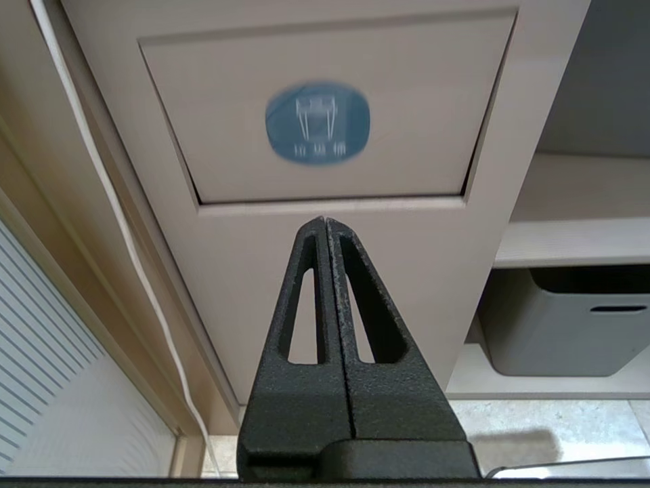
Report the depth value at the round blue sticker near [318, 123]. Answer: 17.0 inches
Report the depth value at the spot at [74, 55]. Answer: 14.5 inches
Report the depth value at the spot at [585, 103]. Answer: 25.1 inches
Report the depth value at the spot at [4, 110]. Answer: 14.4 inches
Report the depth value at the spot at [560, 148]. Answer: 27.6 inches
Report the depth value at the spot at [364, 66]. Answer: 15.1 inches
